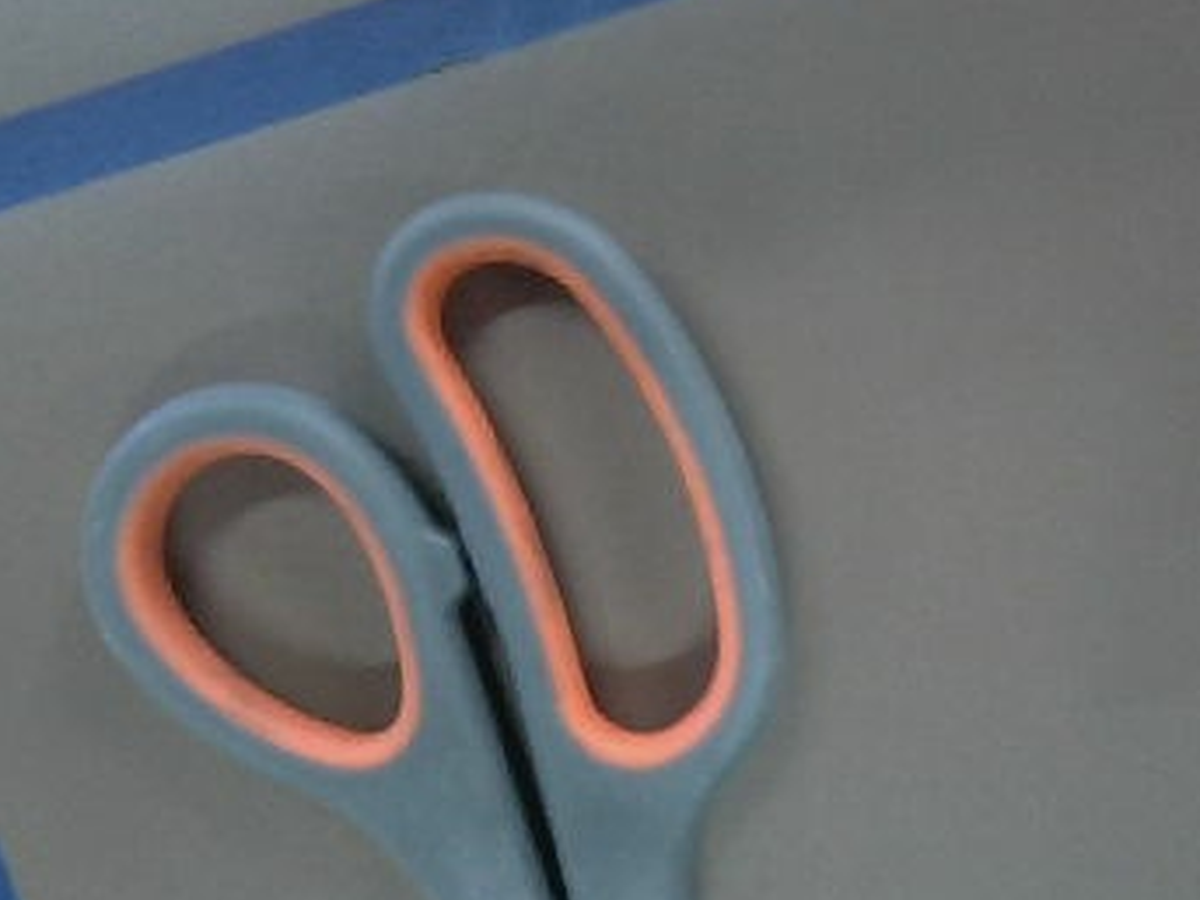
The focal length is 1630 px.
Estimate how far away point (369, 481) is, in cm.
17.9
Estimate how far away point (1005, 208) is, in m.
0.176
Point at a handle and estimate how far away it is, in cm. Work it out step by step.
Pixel: (624, 789)
Edges: (506, 654), (771, 563)
Apparent span = √((771 - 506)² + (654 - 563)²) = 280 px
Real span ≈ 3.1 cm
Distance = focal length × real span / apparent span = 1630 × 3.1 / 280 = 18.0 cm
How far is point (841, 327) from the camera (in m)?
0.178
